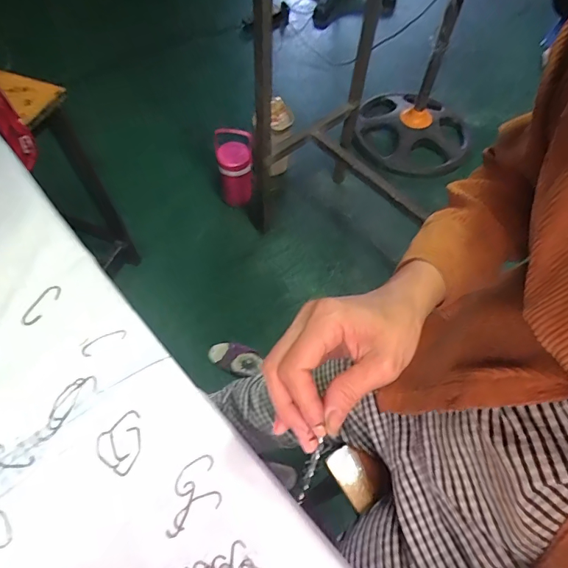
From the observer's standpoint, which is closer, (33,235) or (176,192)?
(33,235)

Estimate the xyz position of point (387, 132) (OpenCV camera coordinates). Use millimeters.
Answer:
(455, -666, 1893)

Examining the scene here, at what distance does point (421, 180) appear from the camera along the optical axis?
1.59 meters

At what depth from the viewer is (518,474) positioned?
320 mm

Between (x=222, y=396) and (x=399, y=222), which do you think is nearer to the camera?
(x=222, y=396)

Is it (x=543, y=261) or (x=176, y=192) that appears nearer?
(x=543, y=261)

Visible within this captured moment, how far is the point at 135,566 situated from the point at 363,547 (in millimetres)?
230

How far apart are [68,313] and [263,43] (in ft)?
2.44

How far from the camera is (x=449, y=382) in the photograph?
0.39m

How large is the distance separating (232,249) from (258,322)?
0.27m

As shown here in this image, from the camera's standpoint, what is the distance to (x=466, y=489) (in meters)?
0.38

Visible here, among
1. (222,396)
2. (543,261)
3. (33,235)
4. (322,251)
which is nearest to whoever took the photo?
(543,261)

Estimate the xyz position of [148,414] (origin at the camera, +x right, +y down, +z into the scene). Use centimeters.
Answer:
(-12.3, 11.9, 39.1)

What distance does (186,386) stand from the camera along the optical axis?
15.97 inches

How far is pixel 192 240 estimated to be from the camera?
1.48 metres

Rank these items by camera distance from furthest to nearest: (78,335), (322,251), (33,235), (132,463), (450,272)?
(322,251)
(33,235)
(78,335)
(132,463)
(450,272)

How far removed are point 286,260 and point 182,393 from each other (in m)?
1.06

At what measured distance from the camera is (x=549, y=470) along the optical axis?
0.31 meters

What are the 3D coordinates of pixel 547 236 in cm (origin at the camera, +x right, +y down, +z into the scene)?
(15.7, -2.8, 25.7)

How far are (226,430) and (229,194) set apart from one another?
1196 millimetres

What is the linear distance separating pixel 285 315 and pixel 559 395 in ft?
3.66

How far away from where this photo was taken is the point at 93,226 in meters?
1.30

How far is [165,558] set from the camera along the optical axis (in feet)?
1.10
